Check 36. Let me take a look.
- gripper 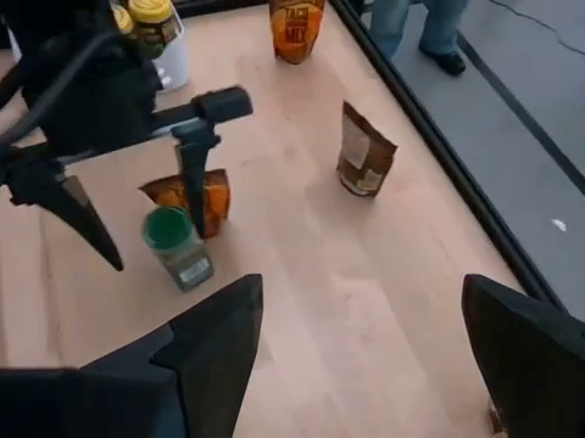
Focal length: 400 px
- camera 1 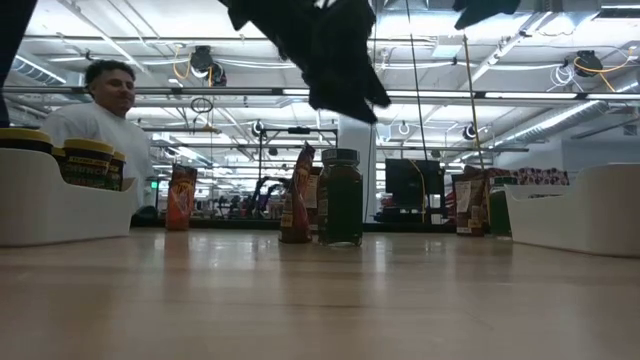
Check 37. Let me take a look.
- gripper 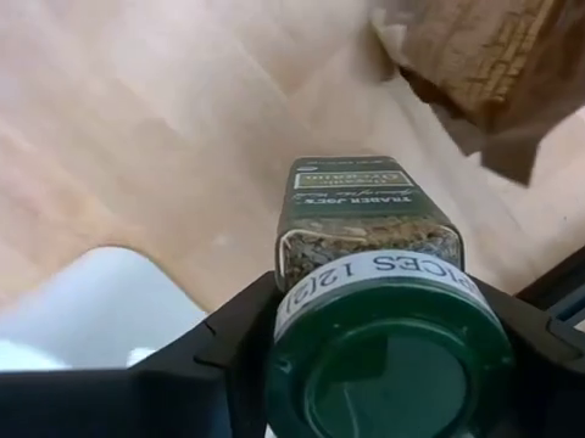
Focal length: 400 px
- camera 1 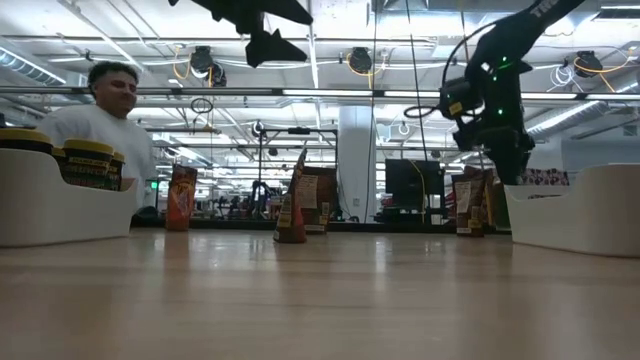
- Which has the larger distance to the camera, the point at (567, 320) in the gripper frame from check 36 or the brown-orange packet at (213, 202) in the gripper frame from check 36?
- the brown-orange packet at (213, 202) in the gripper frame from check 36
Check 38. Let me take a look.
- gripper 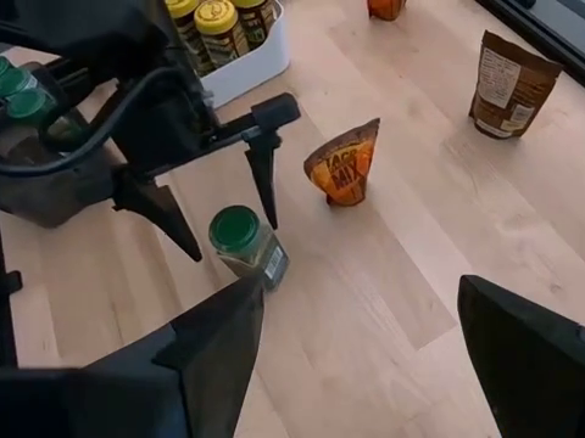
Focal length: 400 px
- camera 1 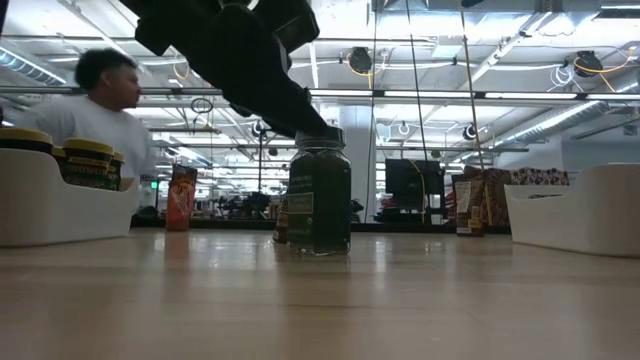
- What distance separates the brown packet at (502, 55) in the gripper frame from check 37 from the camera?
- 6.8 centimeters
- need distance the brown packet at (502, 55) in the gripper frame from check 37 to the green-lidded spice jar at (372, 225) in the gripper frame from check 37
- 4.2 centimeters
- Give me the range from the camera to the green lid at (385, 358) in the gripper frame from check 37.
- 6.6 centimeters
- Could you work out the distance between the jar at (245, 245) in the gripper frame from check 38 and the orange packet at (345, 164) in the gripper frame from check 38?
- 13.6 centimeters
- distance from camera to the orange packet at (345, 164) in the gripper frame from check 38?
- 39.9 centimeters
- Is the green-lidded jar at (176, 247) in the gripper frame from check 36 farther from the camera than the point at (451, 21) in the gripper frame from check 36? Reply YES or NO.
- NO
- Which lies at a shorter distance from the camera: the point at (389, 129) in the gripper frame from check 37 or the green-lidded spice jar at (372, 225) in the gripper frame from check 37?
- the green-lidded spice jar at (372, 225) in the gripper frame from check 37
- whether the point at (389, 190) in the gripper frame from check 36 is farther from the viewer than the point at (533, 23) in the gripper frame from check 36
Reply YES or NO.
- NO
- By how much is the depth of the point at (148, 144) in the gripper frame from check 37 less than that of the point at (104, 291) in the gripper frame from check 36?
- 26.2 centimeters
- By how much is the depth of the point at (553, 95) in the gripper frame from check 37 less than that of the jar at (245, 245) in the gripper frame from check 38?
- 27.7 centimeters
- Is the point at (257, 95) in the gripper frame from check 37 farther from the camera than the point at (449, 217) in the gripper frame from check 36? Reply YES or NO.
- NO
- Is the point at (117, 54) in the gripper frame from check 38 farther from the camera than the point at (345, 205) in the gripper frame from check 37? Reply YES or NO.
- YES
